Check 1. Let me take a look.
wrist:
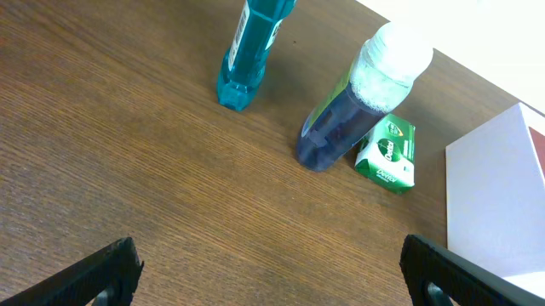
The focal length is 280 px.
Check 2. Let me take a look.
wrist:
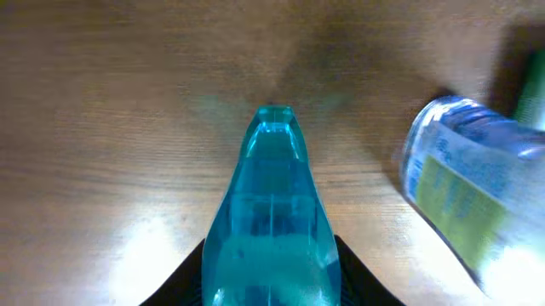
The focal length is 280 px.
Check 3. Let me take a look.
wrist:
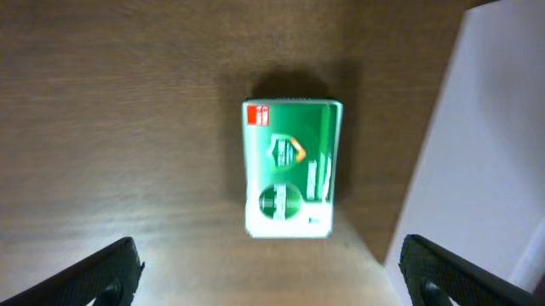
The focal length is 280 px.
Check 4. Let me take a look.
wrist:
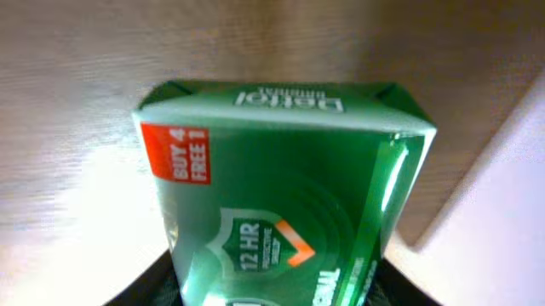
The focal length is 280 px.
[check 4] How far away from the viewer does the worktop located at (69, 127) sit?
I'd say 11.2 cm.
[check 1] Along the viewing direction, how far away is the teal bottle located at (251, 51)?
Close to 21.2 cm.
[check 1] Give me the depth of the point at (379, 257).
The camera is 23.8 cm from the point at (379, 257).
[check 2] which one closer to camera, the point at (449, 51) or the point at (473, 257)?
Going with the point at (473, 257).
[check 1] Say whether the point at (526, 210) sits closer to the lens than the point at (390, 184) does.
yes
